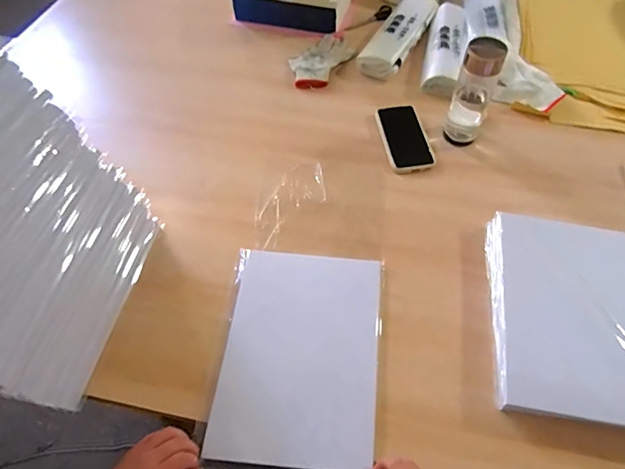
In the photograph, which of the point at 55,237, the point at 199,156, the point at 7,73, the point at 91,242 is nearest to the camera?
the point at 7,73

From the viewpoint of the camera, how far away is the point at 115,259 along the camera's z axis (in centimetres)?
61.4

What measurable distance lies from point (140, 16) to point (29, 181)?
787 millimetres

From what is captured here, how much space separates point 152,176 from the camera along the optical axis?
772 millimetres

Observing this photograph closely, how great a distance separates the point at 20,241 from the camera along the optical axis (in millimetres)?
453

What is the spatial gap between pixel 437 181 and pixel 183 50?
67.8 cm

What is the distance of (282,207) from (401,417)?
38.1cm

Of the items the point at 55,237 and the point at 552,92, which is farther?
the point at 552,92

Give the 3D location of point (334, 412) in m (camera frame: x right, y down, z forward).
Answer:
(0.029, 0.230, 0.536)

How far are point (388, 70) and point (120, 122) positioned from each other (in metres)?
0.56

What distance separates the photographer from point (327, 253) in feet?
2.17

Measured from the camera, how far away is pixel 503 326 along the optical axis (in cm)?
57.8

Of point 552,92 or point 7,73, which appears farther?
point 552,92

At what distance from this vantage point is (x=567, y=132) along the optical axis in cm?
80.9

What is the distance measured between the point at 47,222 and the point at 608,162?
0.91 m

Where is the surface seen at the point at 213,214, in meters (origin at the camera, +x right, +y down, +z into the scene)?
(-0.171, -0.034, 0.734)

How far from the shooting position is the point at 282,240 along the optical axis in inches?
26.95

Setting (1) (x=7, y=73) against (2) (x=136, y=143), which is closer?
(1) (x=7, y=73)

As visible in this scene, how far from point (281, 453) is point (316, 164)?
1.579ft

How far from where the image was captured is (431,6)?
1.00 metres

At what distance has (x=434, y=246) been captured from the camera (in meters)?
0.67

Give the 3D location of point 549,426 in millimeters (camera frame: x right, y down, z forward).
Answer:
(303, 246, 518)

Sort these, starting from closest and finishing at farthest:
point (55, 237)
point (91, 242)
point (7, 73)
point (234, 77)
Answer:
point (7, 73) < point (55, 237) < point (91, 242) < point (234, 77)
